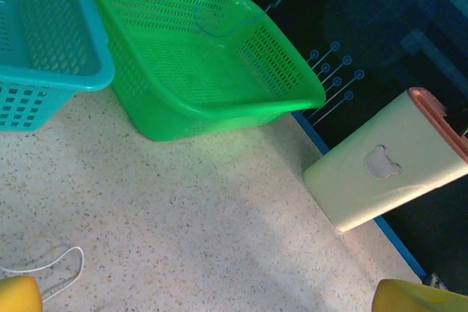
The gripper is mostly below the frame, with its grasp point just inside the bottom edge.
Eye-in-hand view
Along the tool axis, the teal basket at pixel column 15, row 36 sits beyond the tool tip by 0.334m.
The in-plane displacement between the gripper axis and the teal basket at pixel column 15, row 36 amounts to 0.217m left and 0.040m up.
